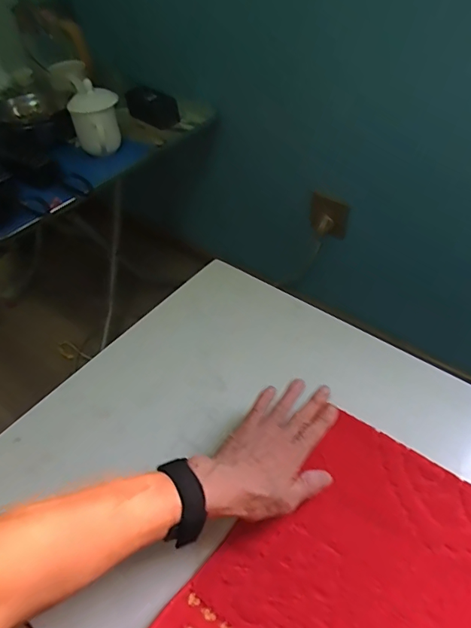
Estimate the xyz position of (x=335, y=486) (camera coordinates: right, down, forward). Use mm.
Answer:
(106, 183, 478)

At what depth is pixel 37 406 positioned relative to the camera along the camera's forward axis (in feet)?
1.911

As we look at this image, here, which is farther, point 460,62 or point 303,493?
point 460,62

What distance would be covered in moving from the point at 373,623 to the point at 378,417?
1.102m

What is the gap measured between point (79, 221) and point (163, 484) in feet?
2.459

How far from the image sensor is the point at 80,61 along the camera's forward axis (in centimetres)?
97.2

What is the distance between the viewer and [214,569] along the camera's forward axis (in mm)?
437

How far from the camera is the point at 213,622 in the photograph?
0.408 m

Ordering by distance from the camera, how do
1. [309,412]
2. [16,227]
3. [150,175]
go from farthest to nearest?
[150,175], [16,227], [309,412]

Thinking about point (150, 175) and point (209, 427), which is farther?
point (150, 175)

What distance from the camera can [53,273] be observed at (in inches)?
48.53

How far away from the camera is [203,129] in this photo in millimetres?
972

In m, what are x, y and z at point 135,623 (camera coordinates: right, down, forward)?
(-0.091, 0.281, 0.412)

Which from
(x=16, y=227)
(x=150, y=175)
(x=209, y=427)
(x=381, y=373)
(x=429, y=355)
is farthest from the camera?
(x=381, y=373)

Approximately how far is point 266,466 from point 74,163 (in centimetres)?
68.7

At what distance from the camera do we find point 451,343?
120.0cm

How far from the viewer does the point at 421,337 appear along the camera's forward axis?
4.038ft

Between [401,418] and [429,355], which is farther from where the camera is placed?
[401,418]

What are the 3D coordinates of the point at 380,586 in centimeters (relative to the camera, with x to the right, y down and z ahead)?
(13.1, 24.7, 41.0)

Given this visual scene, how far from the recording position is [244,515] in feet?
1.367

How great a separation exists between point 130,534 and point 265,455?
159mm

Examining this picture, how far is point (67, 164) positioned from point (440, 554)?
82.7 cm

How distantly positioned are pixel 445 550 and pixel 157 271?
0.969 meters
